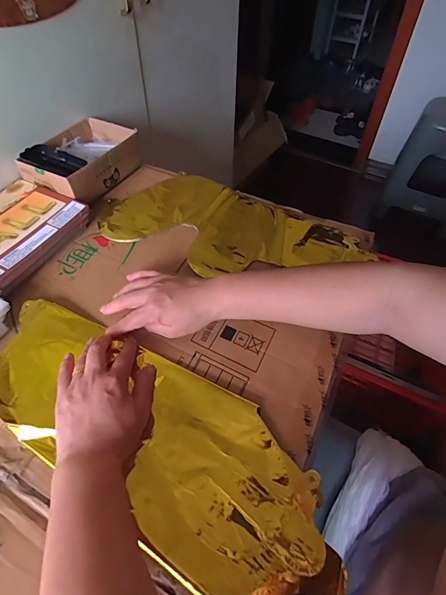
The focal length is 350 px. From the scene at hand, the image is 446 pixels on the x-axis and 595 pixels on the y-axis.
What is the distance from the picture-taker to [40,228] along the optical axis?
52.5 cm

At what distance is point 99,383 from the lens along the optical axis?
14.41 inches

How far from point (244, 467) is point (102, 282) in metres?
0.305

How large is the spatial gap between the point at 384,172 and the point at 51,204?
225.3cm

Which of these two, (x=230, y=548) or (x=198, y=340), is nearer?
(x=230, y=548)

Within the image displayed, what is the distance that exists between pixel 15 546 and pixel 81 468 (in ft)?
0.324

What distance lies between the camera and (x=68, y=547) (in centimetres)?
26.6

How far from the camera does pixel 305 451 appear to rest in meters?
0.385

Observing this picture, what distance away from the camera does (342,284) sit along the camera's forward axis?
14.75 inches

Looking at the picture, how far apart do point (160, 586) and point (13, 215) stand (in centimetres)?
51.7

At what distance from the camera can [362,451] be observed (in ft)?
1.891

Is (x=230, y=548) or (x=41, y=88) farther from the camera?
(x=41, y=88)

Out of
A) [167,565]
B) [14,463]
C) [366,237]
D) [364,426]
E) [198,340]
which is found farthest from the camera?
[364,426]

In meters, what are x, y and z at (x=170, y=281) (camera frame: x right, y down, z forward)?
(-0.066, -0.023, 0.429)

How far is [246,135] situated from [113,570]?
6.668ft

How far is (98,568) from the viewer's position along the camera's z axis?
0.846 ft

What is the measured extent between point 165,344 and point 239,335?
9.6 centimetres

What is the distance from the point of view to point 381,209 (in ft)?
6.324

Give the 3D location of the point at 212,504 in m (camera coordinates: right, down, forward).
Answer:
(-0.010, 0.189, 0.355)

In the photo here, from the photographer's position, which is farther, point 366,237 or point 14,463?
point 366,237

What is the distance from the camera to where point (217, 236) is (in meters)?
0.562

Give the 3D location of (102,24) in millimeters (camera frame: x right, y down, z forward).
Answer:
(-249, -561, 642)

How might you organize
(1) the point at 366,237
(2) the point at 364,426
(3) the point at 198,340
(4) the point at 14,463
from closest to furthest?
(4) the point at 14,463, (3) the point at 198,340, (1) the point at 366,237, (2) the point at 364,426
